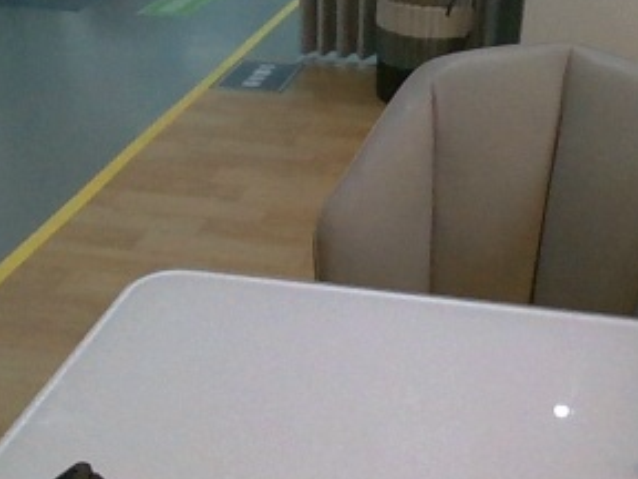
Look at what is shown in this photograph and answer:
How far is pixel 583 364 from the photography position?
730mm

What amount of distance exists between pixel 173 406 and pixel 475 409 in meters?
0.235

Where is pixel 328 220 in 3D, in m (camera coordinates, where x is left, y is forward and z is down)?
(-0.011, 0.899, -0.017)

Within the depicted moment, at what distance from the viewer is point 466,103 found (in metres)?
0.898

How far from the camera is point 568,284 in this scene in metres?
0.935

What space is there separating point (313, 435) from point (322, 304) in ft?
0.674

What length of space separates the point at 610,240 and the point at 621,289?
0.055 m

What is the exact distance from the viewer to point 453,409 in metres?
0.678

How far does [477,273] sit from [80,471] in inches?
34.01

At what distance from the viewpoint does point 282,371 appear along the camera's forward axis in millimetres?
733

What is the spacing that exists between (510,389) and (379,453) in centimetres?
13.5

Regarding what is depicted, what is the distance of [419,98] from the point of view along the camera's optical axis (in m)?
0.898

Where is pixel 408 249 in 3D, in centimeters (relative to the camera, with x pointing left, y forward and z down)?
(-9.4, 91.7, 1.2)

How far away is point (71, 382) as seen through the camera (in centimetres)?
72.1

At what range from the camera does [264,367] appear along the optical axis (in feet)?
2.420

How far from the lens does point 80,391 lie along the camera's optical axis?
71.1 centimetres

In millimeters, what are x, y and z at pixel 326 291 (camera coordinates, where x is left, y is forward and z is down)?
(-9, 865, 52)

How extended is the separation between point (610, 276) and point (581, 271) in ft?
0.099
